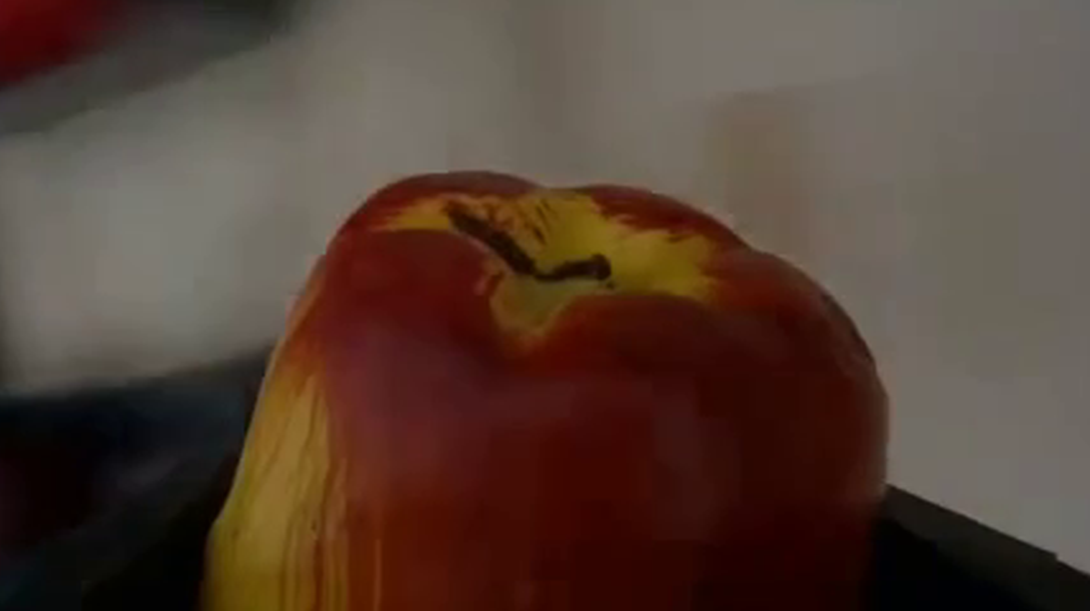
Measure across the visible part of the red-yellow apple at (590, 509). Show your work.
Actual size ~ 6.0 cm
Endpoints: (235, 479), (870, 534)
Size in the image = sqrt((870 - 235)**2 + (534 - 479)**2) = 637 px
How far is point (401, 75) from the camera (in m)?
0.241
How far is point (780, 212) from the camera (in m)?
0.208
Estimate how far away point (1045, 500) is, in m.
0.197
